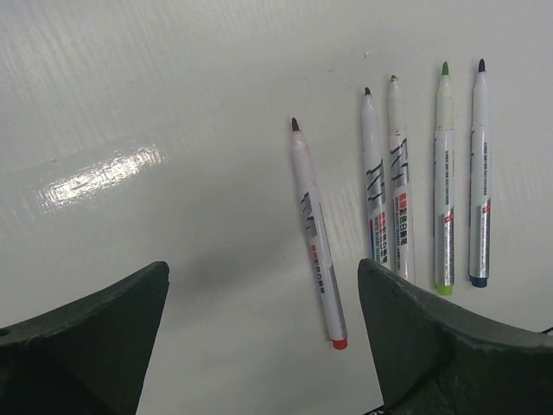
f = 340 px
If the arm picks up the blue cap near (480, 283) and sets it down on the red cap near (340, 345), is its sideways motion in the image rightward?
no
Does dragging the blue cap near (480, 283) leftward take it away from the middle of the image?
no
